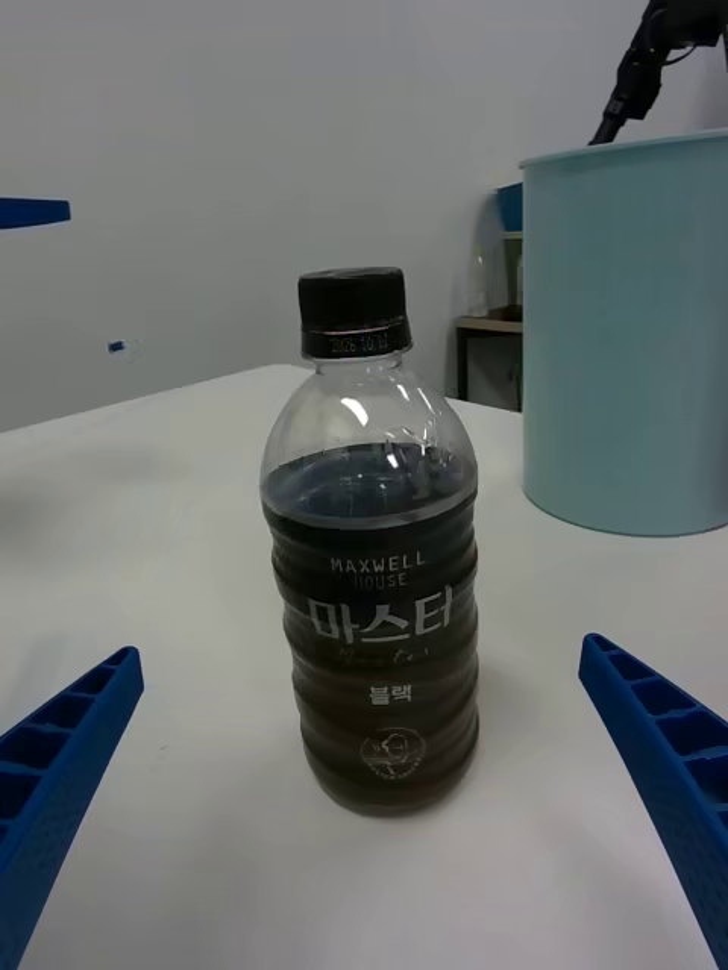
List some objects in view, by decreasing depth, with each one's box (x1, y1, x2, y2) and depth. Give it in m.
1. clear plastic bottle: [467, 244, 488, 317]; 1.925 m
2. blue plastic container: [496, 183, 523, 233]; 1.824 m
3. wooden shelf: [455, 306, 523, 333]; 1.801 m
4. light blue bin: [523, 132, 728, 537]; 0.314 m
5. clear plastic bottle: [261, 268, 478, 812]; 0.162 m

